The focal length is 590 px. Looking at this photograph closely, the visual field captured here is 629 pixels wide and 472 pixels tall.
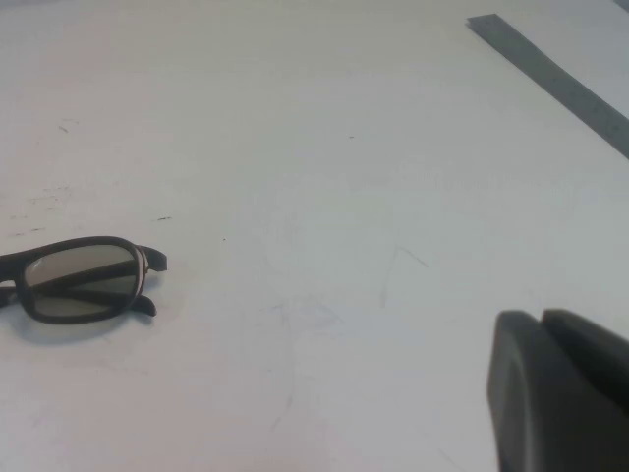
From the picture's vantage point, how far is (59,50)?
58.1cm

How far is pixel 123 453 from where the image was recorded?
0.851 ft

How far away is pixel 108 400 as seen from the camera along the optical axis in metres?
0.279

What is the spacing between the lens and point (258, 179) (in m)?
0.403

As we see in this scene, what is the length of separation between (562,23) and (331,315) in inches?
16.71

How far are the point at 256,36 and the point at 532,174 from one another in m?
0.313

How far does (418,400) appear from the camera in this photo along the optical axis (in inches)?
10.69

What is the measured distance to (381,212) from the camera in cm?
37.3

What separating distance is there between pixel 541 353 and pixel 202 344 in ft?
0.752

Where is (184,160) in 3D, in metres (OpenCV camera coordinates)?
(-0.091, -0.062, 0.422)

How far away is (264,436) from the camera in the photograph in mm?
262

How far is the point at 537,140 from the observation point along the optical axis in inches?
16.65

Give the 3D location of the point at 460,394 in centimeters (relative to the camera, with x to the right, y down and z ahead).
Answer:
(6.7, 6.6, 27.3)

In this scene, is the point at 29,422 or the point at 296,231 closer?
the point at 29,422

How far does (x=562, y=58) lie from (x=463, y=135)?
15.6 cm

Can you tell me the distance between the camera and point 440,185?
0.390 metres

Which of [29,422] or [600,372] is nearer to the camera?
[600,372]

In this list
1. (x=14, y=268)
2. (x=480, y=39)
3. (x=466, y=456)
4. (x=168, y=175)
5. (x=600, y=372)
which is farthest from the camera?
(x=480, y=39)

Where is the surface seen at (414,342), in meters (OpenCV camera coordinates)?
(0.050, 0.047, 0.296)

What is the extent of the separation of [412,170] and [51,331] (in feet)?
0.796

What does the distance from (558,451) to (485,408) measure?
216 mm

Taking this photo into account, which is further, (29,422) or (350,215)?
(350,215)

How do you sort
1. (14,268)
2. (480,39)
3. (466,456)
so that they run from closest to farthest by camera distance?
1. (466,456)
2. (14,268)
3. (480,39)
